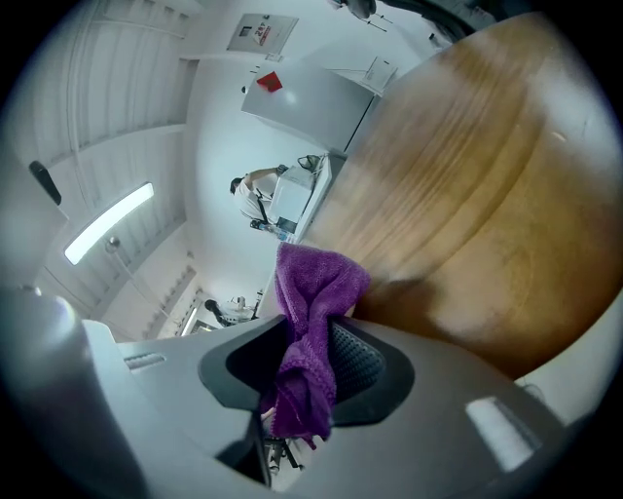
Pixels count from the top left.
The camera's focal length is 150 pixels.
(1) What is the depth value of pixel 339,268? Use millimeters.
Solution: Pixel 339,268 sits about 108mm away.
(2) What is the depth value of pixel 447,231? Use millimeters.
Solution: Pixel 447,231 sits about 83mm away.
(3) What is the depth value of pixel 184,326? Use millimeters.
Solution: Pixel 184,326 sits about 3391mm away.
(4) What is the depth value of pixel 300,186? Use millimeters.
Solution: Pixel 300,186 sits about 995mm away.
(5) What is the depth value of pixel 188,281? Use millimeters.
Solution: Pixel 188,281 sits about 3290mm away.
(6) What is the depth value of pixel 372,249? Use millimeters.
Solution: Pixel 372,249 sits about 169mm away.
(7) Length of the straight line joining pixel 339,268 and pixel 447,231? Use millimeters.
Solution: That's roughly 86mm.
